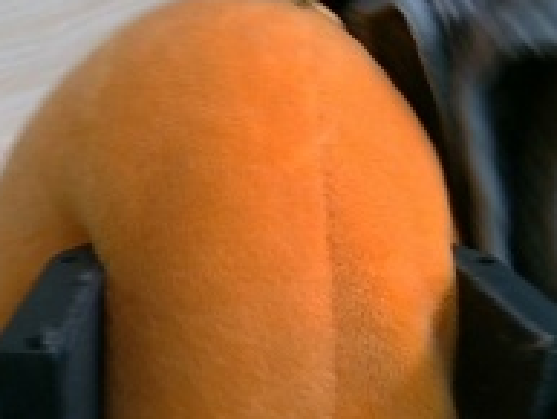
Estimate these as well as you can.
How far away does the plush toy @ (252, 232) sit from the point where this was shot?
82 millimeters
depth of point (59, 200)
99 millimeters
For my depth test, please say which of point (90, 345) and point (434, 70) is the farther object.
Point (434, 70)
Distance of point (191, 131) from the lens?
87 millimeters
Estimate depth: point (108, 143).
91 millimeters
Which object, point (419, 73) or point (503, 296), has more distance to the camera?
Point (419, 73)
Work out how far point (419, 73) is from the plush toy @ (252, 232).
72 millimeters
